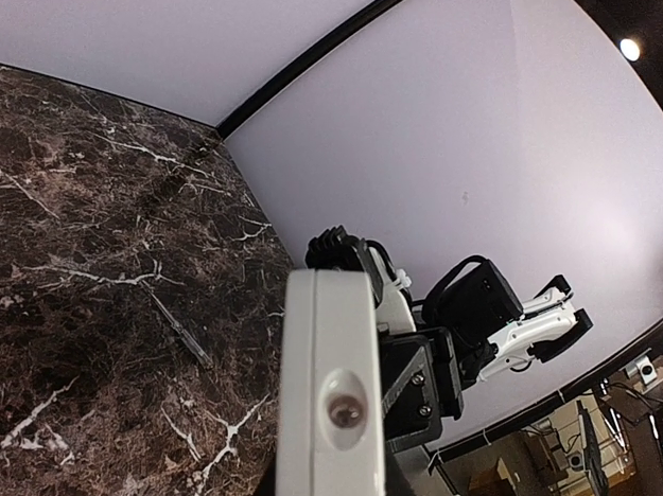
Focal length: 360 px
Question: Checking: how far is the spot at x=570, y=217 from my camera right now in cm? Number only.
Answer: 66.7

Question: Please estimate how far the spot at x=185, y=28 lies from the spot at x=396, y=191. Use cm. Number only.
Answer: 55.8

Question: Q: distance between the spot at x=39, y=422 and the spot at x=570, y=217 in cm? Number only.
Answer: 90.8

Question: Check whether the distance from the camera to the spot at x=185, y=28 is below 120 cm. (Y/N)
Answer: Y

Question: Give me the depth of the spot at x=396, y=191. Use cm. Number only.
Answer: 80.1

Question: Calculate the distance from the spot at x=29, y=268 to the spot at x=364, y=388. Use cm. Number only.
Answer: 37.5

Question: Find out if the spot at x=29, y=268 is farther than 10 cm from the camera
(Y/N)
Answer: Y

